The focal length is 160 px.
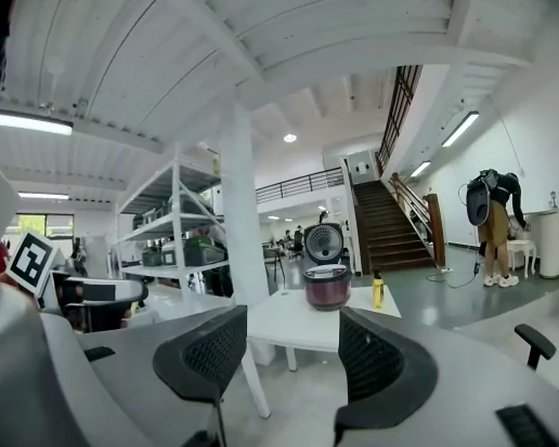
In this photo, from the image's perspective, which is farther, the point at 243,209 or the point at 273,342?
the point at 243,209

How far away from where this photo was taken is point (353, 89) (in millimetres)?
4288

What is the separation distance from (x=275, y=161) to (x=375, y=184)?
169.32 inches

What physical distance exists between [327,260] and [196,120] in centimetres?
224.3

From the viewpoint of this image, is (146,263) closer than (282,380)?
No

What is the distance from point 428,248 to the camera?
240.4cm

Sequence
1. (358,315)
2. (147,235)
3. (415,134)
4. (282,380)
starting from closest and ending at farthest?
1. (358,315)
2. (282,380)
3. (147,235)
4. (415,134)

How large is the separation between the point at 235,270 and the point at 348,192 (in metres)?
2.415

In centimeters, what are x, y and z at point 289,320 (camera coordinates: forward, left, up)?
(73.6, -4.8, -48.6)

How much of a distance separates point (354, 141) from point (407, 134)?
3.658 meters

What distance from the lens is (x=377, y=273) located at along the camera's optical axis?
69.2 centimetres

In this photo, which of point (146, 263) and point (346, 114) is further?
point (346, 114)

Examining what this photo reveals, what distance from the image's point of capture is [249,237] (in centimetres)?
142.1

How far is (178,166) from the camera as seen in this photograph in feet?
3.672

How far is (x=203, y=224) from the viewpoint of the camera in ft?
5.173

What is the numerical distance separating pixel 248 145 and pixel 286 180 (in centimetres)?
563.6

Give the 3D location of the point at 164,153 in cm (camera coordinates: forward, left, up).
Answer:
(216.3, 179.9, 110.1)

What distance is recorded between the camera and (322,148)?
6323 mm

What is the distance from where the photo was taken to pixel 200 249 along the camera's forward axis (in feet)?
4.170

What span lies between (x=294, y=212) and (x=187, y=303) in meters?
6.333

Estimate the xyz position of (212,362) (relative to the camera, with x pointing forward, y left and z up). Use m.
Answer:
(0.060, 0.032, -0.065)

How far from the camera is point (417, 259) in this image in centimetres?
243.8

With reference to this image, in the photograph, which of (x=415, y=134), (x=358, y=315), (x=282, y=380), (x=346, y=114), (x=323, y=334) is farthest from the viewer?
(x=346, y=114)
